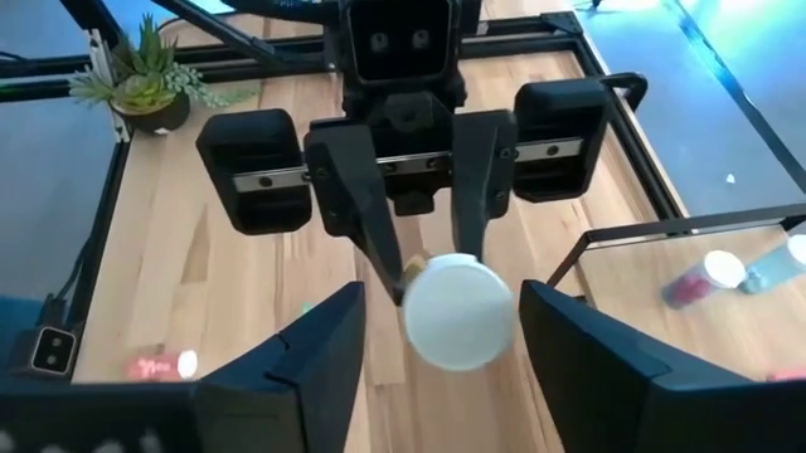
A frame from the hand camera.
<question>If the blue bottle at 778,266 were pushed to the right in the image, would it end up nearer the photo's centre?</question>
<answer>no</answer>
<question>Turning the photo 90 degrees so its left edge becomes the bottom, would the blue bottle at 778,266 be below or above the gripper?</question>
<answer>above</answer>
